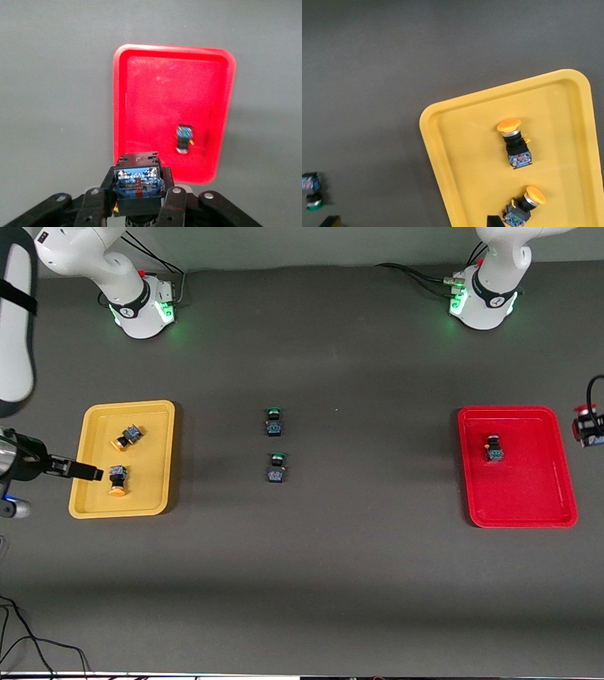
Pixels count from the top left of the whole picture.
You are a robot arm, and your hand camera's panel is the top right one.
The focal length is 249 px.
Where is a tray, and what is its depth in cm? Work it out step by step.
Pixel: (475, 148)
Opposite edges: (441, 194), (599, 155)
Size in pixels = sqrt((599 - 441)^2 + (194 - 155)^2) = 163 px
Real size ≈ 26.4 cm
Distance from the camera = focal length * real size / size in pixels = 249 * 26.4 / 163 = 40.3 cm
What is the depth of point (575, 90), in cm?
37.4
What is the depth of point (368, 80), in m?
0.45
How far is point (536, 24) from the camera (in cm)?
37.1
